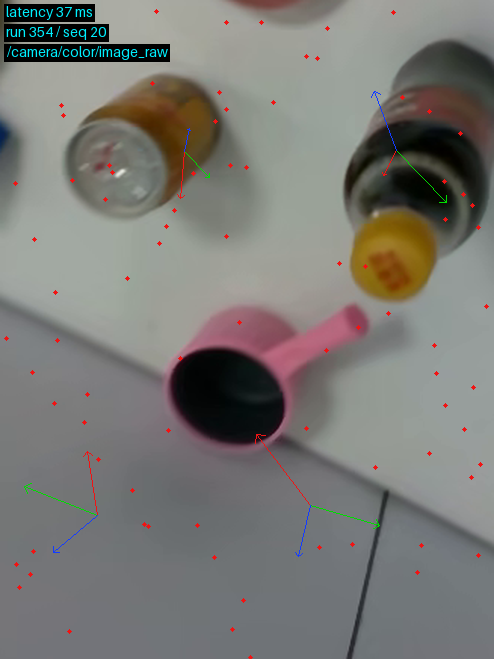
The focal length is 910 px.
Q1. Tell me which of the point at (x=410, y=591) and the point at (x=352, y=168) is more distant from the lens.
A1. the point at (x=410, y=591)

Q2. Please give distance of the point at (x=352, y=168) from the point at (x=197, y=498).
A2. 296 millimetres

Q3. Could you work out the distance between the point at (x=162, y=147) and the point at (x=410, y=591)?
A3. 338 millimetres

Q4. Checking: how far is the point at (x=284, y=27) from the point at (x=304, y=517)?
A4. 323 millimetres

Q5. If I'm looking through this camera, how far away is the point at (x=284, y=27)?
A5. 525 millimetres

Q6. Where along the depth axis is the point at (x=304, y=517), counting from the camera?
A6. 634 millimetres

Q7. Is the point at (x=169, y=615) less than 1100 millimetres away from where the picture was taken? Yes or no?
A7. yes

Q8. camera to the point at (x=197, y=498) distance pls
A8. 610 millimetres

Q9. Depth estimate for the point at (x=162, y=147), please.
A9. 481 millimetres

